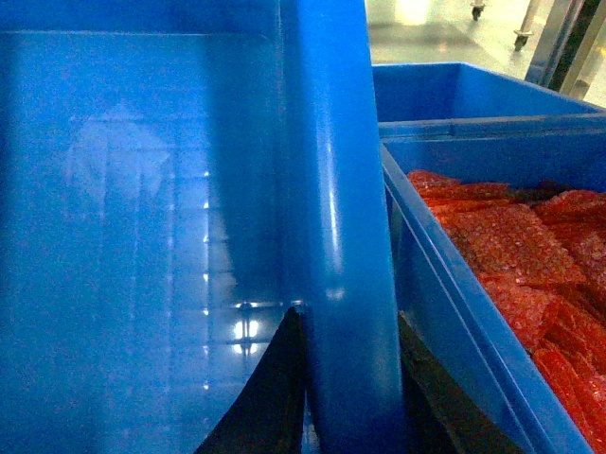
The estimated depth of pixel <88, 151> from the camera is 240 mm.
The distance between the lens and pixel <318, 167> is 81 mm.
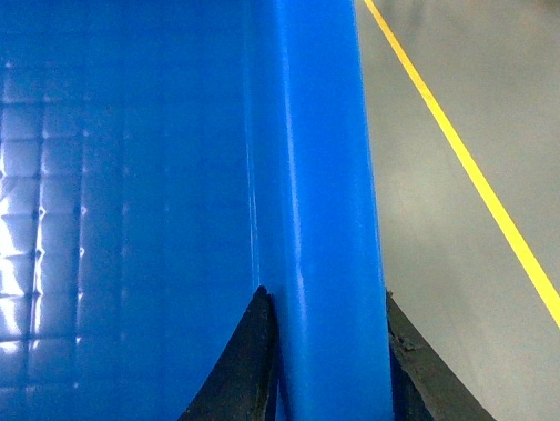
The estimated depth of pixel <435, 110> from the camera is 2026 mm.
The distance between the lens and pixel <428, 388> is 67 mm.
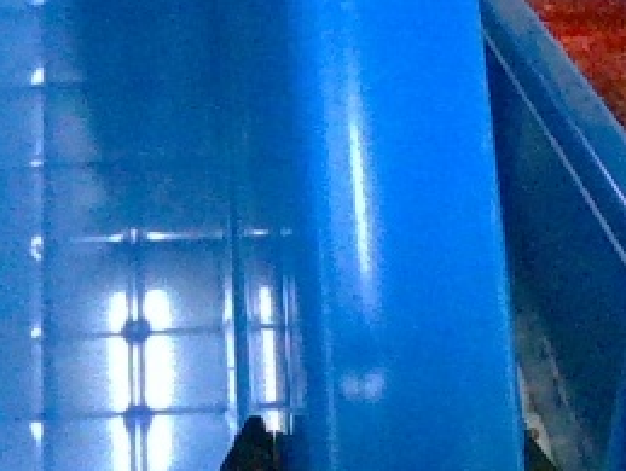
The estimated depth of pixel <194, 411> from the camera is 223 mm.
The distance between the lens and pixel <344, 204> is 74 mm.
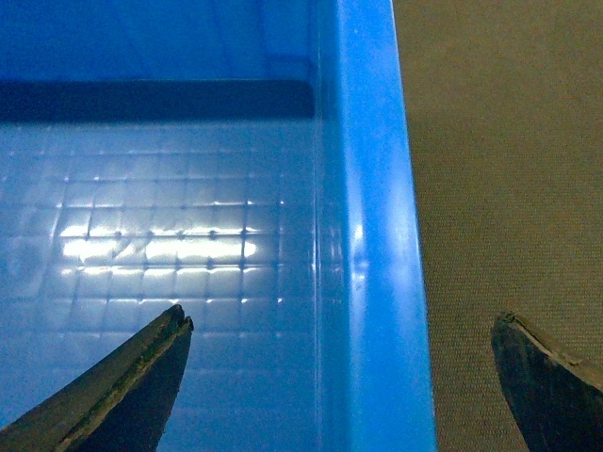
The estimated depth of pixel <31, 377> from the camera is 219 mm.
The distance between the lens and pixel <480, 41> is 332 mm.
